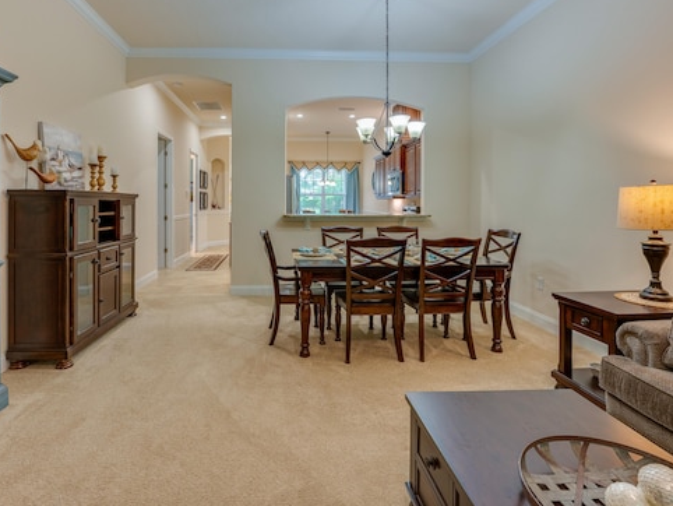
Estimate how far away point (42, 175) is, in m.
3.021
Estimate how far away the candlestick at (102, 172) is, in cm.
377.0
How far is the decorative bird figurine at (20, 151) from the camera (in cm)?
285.8
